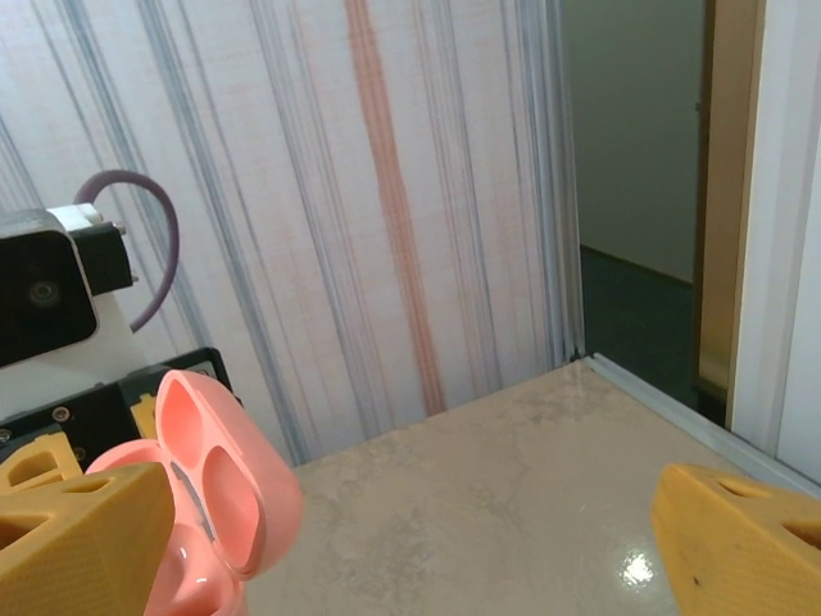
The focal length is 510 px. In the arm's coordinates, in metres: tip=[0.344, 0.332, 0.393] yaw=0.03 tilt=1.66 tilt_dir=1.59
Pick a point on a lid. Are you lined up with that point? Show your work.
Lid: at (225, 481)
Going straight down, the gripper lands: below the picture
Error right in the picture ≈ -0.041 m
Error up in the picture ≈ 0.011 m
Picture right, in the arm's axes = (cos(yaw), sin(yaw)) = (cos(0.03), sin(0.03)) = (1.000, 0.030)
Picture up, in the arm's axes = (-sin(yaw), cos(yaw)) = (-0.030, 1.000)
Move = error right * picture right + error up * picture up = -0.041 * (1.000, 0.030) + 0.011 * (-0.030, 1.000) = (-0.041, 0.010) m
New position = tip + move = (0.344, 0.332) + (-0.041, 0.010) = (0.303, 0.342) m
Distance to move = sqrt((-0.041)^2 + 0.010^2) = 0.042 m
Lined up (within 0.02 m)? 0.042 >= 0.02, so no
